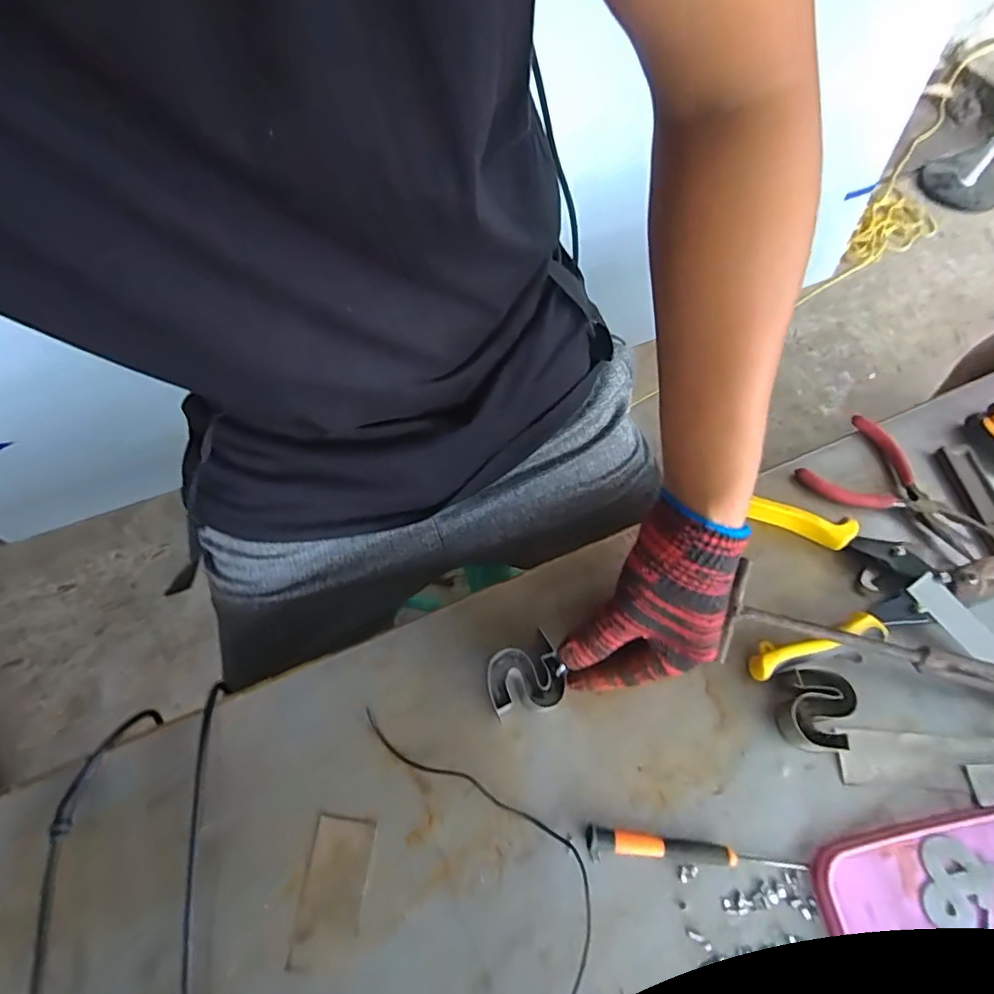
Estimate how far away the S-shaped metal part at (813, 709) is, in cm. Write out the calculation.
Edges: (815, 668), (815, 752)
Physical size parallel to the image plane ≈ 6.0 cm
Size in the image = 752 − 668 = 84 px
Focal length ≈ 520 px
Depth = focal length × physical size / size in the image = 520 × 6.0 / 84 = 37.1 cm
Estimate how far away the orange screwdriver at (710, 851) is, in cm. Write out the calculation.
Edges: (584, 838), (807, 871)
Physical size parallel to the image plane ≈ 14.7 cm
Size in the image = √((807 − 584)² + (871 − 838)²) = 225 px
Depth = focal length × physical size / size in the image = 520 × 14.7 / 225 = 34.0 cm
